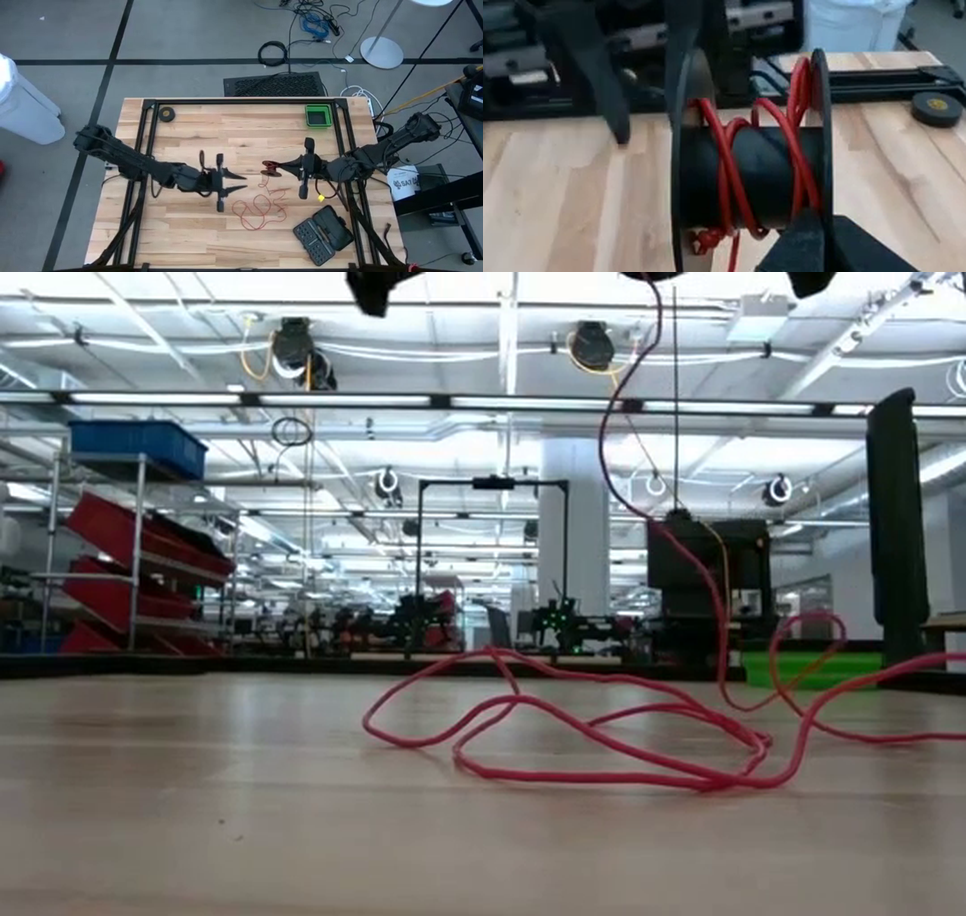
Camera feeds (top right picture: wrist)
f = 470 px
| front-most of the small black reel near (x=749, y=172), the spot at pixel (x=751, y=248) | the small black reel near (x=749, y=172) |
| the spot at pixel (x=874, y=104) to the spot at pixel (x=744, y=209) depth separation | 59.1 centimetres |
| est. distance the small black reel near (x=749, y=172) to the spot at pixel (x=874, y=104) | 63.5 centimetres |
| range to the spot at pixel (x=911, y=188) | 55.0 centimetres |
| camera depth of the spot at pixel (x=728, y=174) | 12.5 centimetres |
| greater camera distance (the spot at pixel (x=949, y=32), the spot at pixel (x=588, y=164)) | the spot at pixel (x=949, y=32) |
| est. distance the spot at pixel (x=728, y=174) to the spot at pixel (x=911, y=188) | 48.5 centimetres |
